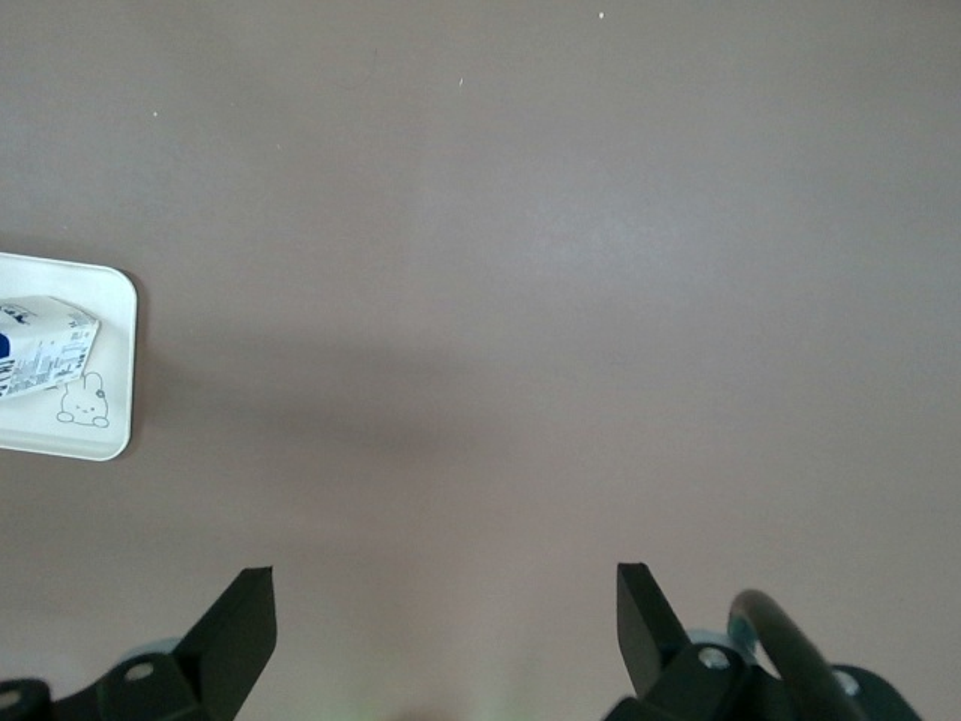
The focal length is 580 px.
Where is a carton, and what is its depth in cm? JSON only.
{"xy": [48, 337], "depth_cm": 56.1}
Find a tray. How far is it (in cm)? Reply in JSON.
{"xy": [38, 424], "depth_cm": 65.1}
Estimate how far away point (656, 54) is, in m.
0.592
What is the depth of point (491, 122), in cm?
60.4
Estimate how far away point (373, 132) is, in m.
0.608
